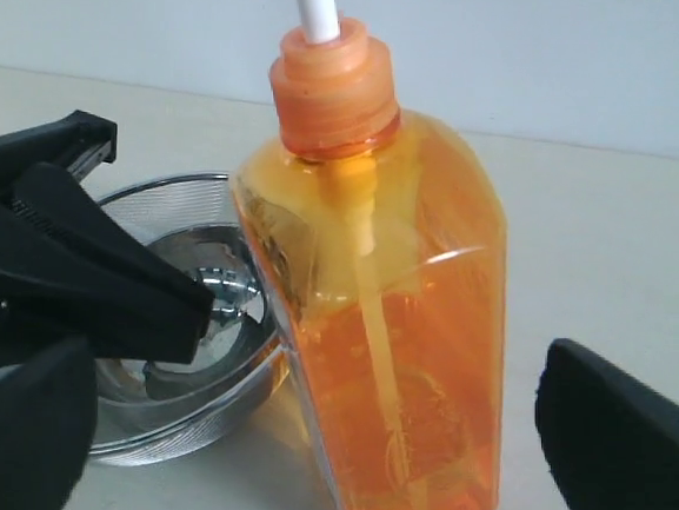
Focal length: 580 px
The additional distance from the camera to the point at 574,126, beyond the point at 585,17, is 0.07 m.
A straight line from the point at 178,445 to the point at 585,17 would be 0.41 m long.
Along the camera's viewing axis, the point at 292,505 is 0.32 m out.
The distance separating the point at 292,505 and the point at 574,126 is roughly 0.38 m.
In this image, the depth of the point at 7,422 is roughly 0.08 m.
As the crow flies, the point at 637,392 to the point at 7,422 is 0.09 m.
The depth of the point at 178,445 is 0.30 m.
